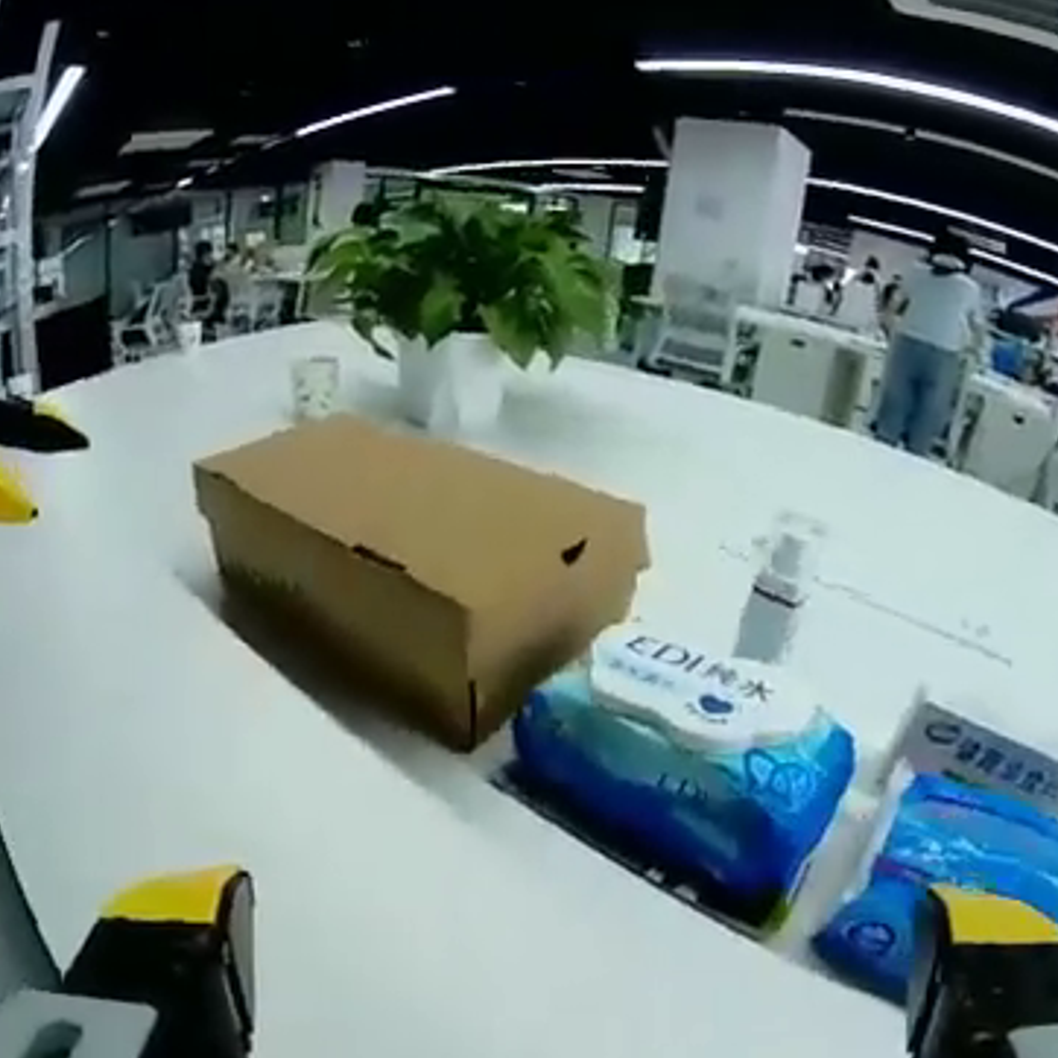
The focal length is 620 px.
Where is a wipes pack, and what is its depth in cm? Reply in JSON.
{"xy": [699, 761], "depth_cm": 23.9}
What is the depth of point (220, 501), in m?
0.372
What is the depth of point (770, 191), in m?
4.203
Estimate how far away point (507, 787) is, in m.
0.292
